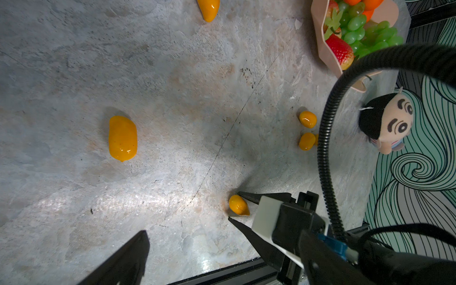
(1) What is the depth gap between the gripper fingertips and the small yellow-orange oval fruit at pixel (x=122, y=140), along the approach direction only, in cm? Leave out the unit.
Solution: 7.0
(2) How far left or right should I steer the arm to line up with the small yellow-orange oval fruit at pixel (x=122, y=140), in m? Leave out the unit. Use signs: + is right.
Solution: -0.093
